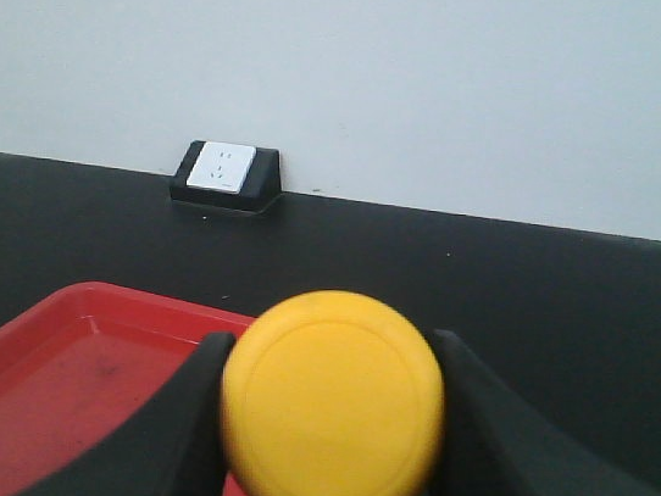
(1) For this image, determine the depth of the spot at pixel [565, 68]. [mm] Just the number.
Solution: 745
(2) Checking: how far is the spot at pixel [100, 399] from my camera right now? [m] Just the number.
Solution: 0.531
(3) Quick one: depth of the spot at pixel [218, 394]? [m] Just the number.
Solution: 0.099
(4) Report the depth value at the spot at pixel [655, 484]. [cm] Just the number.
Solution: 45.9
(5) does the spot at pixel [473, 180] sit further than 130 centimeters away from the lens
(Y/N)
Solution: N
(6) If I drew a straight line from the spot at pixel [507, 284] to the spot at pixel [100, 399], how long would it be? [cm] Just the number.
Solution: 44.9
